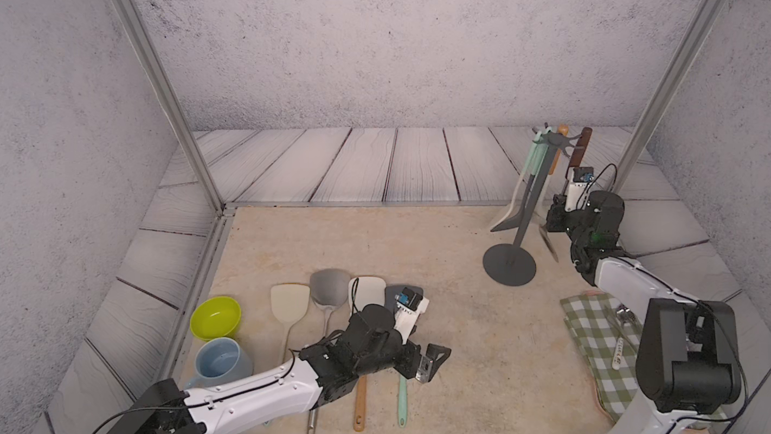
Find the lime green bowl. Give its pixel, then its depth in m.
(216, 317), 0.978 m
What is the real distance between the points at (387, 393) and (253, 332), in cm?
35.0
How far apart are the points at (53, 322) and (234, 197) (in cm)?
65.8
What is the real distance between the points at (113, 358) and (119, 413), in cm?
46.5
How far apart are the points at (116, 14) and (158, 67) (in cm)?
12.2
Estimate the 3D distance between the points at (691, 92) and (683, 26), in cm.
14.1
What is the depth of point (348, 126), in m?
1.080
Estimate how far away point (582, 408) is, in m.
0.850
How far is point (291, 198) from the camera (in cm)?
126.6
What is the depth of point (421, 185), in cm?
123.0
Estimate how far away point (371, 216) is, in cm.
121.3
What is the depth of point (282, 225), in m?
1.195
